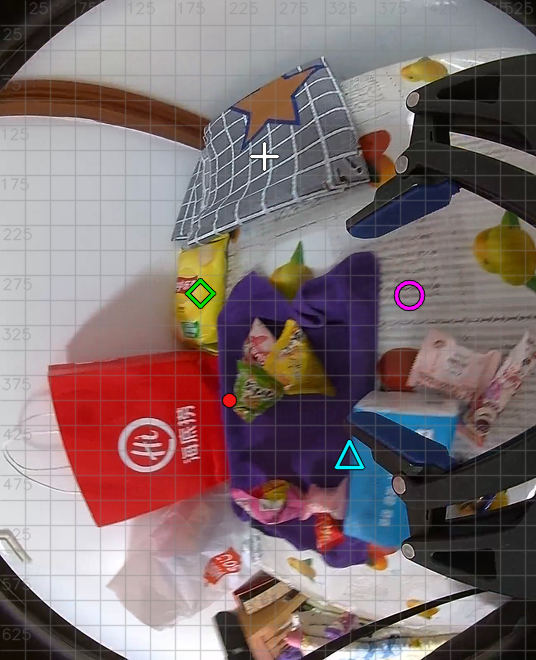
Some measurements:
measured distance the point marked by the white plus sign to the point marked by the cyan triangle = 40 cm.
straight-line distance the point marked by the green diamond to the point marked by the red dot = 17 cm.
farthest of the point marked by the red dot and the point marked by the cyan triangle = The point marked by the red dot.
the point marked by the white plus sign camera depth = 30 cm.
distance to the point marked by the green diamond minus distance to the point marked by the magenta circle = 16 cm.
